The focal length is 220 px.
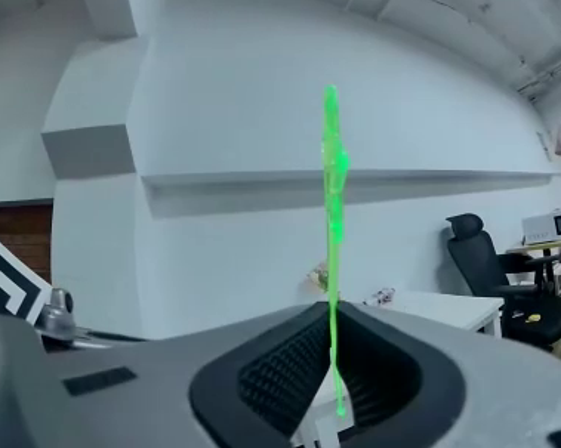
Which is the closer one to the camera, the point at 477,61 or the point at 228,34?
the point at 228,34

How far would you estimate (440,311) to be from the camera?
29.56 inches

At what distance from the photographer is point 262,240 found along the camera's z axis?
112.7 centimetres

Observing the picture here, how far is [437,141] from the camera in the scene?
1292 millimetres

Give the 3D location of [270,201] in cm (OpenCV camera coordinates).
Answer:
(-5.5, -11.4, 116.7)

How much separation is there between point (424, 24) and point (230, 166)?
2536 millimetres

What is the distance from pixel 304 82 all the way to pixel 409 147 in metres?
0.79

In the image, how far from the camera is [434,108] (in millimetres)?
1369

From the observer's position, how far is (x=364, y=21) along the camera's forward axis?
1.44 m

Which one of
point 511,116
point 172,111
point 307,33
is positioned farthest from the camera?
point 511,116

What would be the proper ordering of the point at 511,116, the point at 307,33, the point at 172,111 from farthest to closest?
the point at 511,116, the point at 307,33, the point at 172,111

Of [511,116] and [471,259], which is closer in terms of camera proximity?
[471,259]

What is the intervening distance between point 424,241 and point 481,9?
284.0 centimetres

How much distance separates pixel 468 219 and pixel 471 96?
154.6 cm

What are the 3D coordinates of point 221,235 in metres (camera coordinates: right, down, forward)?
(-0.284, 0.059, 1.095)

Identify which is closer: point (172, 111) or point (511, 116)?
point (172, 111)

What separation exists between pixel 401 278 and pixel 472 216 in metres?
0.74

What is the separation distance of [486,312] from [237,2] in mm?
2334

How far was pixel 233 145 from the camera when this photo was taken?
1.02 m

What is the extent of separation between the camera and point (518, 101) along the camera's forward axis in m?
1.99

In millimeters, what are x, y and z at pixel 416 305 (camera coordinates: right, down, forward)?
(617, 405, 906)

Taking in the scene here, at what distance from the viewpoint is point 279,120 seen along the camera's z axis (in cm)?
108.9

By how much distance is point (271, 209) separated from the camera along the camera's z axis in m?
1.16
